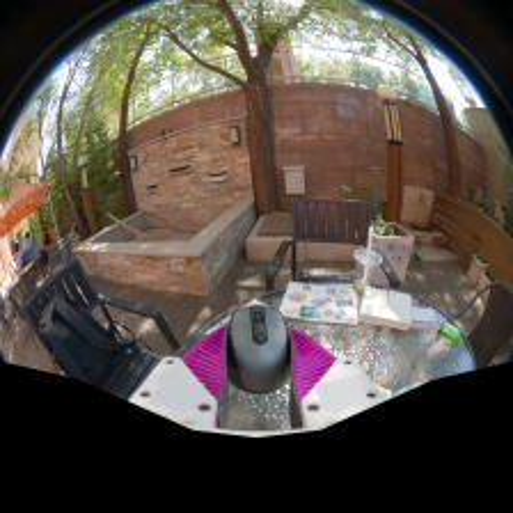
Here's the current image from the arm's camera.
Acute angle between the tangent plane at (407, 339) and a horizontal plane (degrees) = 0
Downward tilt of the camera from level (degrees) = 27
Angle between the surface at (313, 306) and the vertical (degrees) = 89
